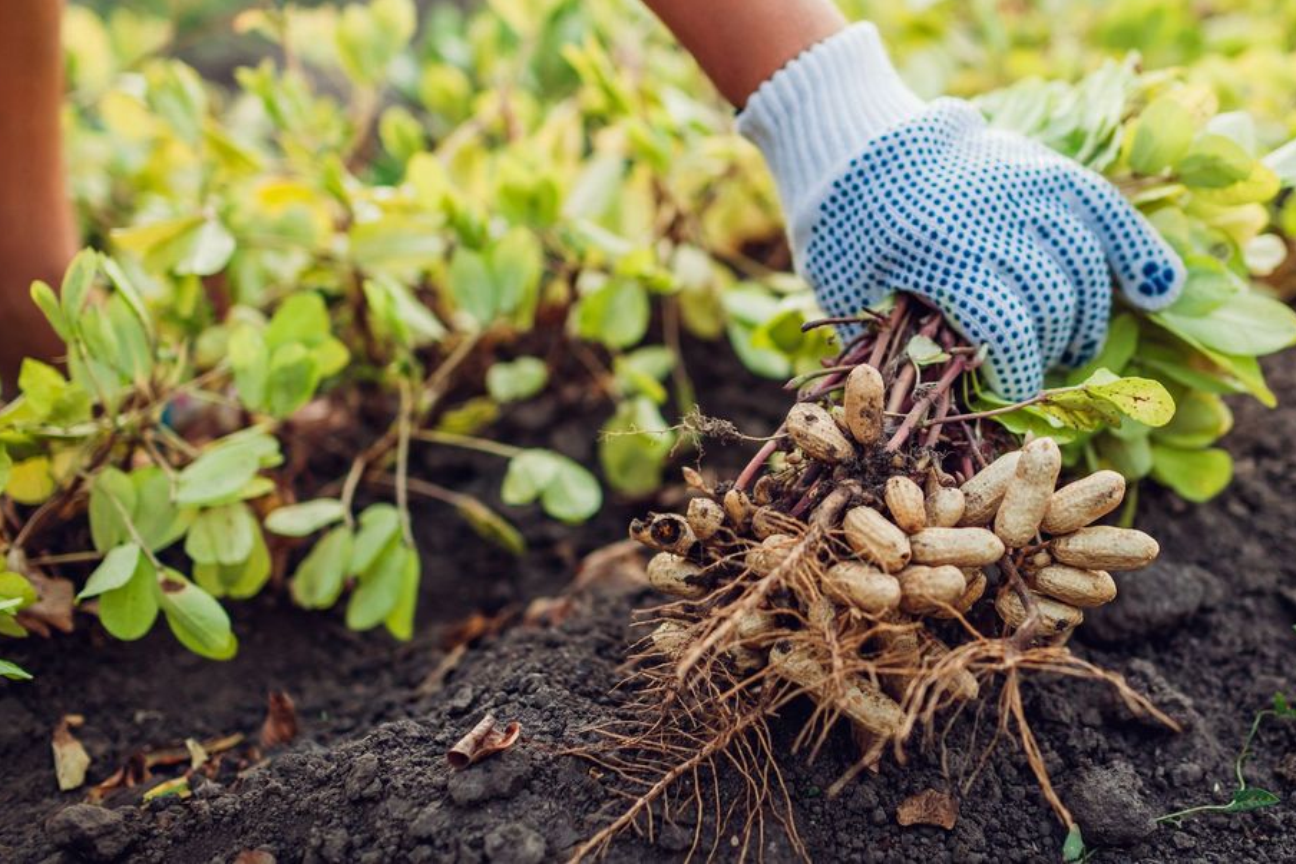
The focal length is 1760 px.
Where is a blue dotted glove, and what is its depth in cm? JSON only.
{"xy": [951, 214], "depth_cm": 69.7}
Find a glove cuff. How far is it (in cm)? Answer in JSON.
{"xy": [823, 116], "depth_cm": 72.5}
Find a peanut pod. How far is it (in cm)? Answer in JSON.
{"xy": [842, 697], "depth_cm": 60.0}
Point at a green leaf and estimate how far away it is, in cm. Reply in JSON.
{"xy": [1237, 324], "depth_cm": 73.5}
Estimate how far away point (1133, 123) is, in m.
0.762
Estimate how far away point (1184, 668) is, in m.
0.722
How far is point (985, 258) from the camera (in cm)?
69.2
